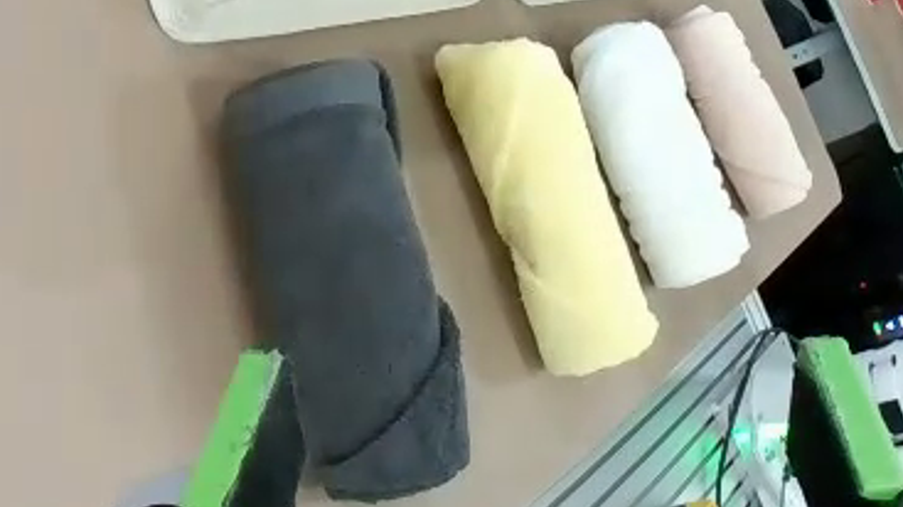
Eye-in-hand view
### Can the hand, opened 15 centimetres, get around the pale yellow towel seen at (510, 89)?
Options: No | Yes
Yes

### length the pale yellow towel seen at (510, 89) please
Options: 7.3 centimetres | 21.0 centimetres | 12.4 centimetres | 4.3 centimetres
21.0 centimetres

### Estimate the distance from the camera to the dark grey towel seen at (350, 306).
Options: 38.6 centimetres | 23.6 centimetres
38.6 centimetres

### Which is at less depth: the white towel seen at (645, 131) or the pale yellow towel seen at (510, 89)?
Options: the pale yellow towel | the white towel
the pale yellow towel

